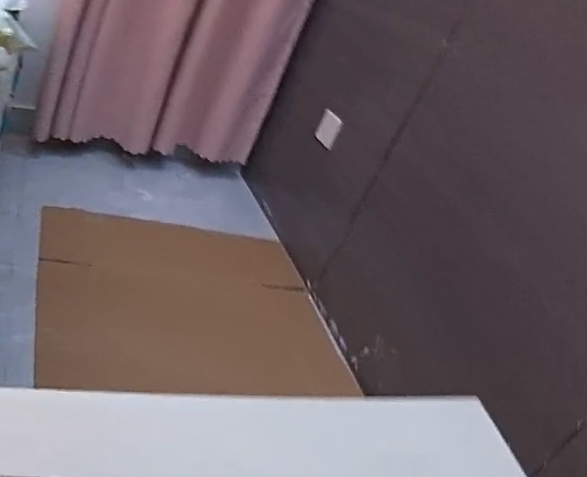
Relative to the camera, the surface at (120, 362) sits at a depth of 91.4 cm.
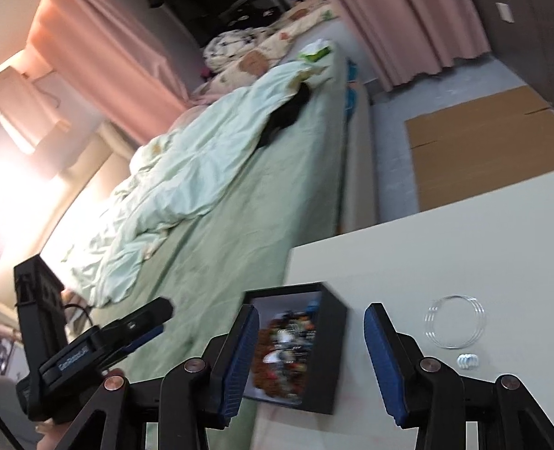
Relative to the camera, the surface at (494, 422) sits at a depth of 4.4 cm.
